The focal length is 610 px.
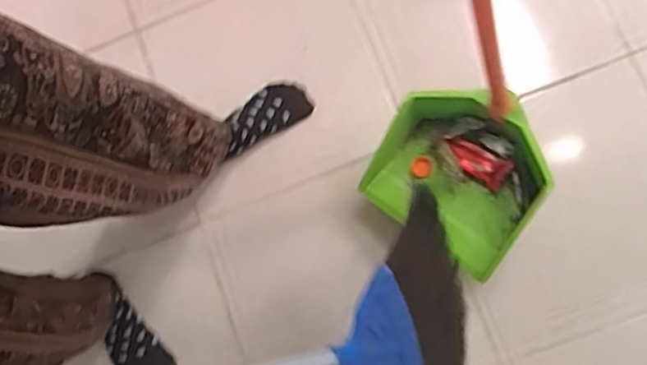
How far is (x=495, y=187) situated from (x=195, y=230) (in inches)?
20.40

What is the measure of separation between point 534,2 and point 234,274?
720 millimetres

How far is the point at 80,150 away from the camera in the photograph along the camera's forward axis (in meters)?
0.67

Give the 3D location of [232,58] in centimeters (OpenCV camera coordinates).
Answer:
(-17.0, -23.2, 115.0)

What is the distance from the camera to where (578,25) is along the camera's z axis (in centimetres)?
105.7

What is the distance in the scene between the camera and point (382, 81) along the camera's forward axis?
1.10m

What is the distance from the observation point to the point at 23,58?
0.55 metres

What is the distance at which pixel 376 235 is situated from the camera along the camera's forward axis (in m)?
1.04

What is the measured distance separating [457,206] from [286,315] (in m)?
0.34

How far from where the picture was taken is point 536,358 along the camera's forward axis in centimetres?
98.9

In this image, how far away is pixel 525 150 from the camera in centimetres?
87.5

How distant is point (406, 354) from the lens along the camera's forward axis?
711 mm

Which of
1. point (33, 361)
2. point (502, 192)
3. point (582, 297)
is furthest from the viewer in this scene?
point (582, 297)

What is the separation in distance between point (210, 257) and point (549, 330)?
583 millimetres

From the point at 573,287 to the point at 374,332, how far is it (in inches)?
18.89

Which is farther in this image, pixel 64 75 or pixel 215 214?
pixel 215 214

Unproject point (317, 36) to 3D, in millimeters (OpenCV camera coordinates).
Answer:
(-11, -271, 1139)

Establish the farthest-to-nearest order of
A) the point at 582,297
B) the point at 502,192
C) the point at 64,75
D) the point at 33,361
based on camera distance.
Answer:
the point at 582,297 → the point at 502,192 → the point at 33,361 → the point at 64,75

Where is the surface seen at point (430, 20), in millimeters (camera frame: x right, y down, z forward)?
(190, -286, 1086)

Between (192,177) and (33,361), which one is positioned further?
(192,177)

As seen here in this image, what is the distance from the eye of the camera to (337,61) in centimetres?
112.6

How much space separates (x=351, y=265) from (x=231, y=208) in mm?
237

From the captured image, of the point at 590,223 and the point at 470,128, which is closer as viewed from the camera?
the point at 470,128
